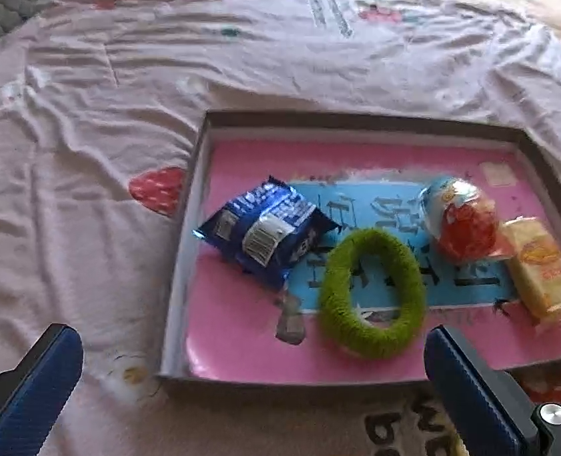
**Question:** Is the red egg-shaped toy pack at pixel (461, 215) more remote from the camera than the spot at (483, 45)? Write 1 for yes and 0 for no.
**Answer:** 0

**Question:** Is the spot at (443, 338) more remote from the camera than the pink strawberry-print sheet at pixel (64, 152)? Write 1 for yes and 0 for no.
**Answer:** 0

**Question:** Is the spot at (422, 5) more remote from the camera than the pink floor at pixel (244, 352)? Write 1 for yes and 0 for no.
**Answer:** 1

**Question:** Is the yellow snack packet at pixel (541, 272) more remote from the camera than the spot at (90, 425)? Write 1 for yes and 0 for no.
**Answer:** 1

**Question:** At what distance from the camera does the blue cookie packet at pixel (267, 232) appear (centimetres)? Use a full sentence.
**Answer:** The distance from the camera to the blue cookie packet at pixel (267, 232) is 25.6 cm.

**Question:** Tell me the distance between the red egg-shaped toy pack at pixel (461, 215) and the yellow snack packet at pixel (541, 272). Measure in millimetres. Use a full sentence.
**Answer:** In the real scene, the red egg-shaped toy pack at pixel (461, 215) and the yellow snack packet at pixel (541, 272) are separated by 74 mm, point to point.

